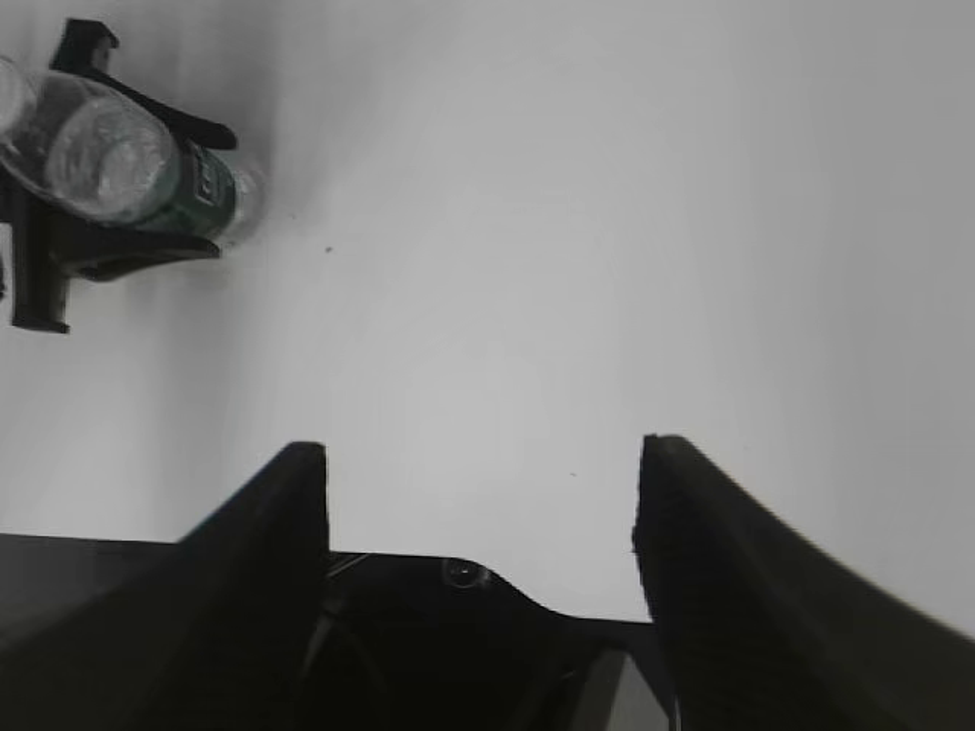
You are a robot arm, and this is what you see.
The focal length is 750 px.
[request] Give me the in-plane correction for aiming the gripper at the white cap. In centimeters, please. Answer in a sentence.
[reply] The sideways and vertical offset from the gripper's axis to the white cap is 17.0 cm left and 4.2 cm up.
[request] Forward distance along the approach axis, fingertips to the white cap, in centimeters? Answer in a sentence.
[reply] Measured along the approach axis, the fingertips are short of the white cap by 19.8 cm.
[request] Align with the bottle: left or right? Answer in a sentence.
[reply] To bring the tool in line with the bottle, nudge it left.
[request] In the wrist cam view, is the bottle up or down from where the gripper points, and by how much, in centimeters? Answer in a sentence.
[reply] The up/down offset of the bottle from the tool axis, in the tool frame, is 1.6 cm up.
